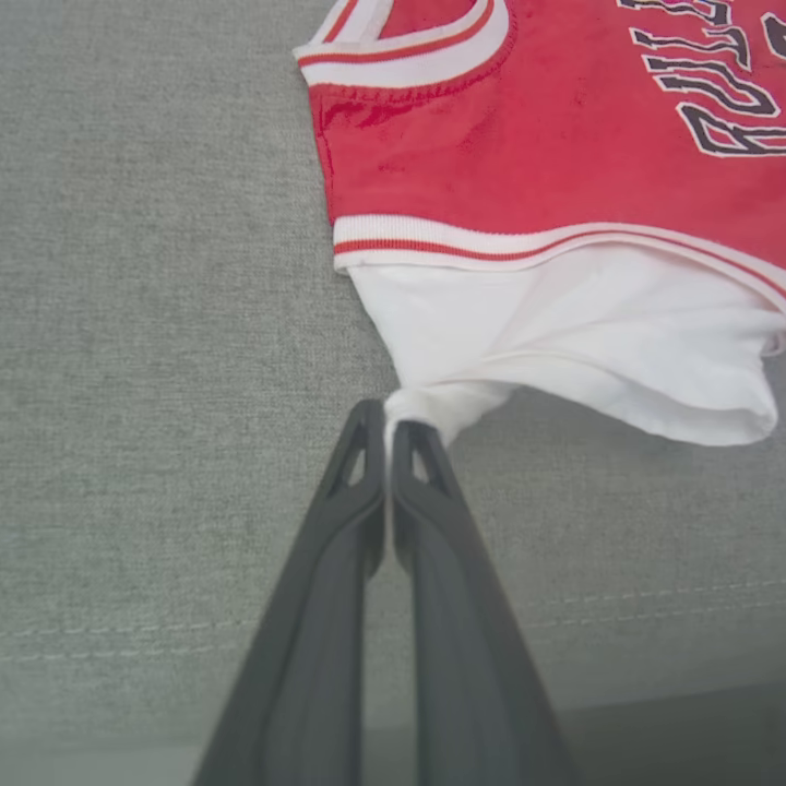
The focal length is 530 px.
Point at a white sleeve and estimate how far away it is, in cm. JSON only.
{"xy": [586, 338], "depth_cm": 15.0}
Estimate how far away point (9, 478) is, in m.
0.141
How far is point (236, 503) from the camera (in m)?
0.148
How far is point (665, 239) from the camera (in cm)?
17.4
